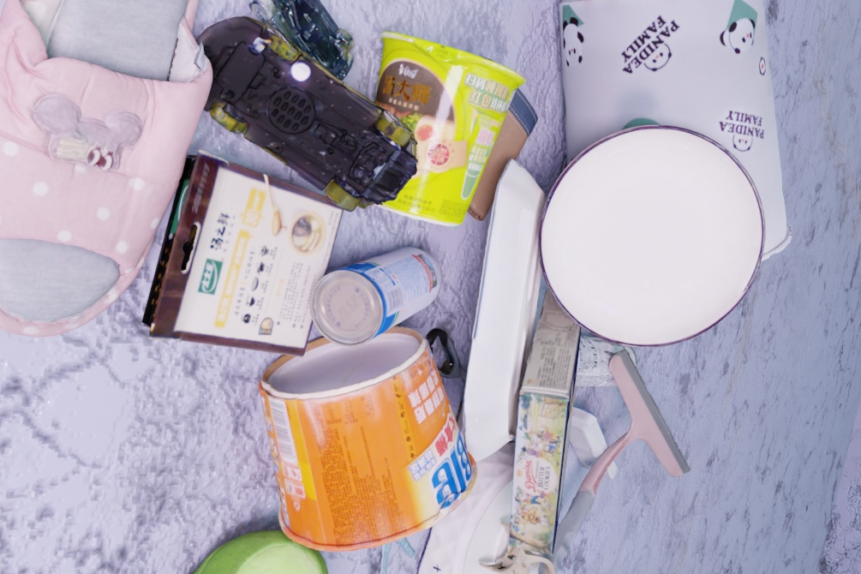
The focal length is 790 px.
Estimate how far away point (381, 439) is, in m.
0.516
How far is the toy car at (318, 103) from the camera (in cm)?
50.9
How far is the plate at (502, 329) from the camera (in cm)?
69.0
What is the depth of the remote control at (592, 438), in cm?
95.1
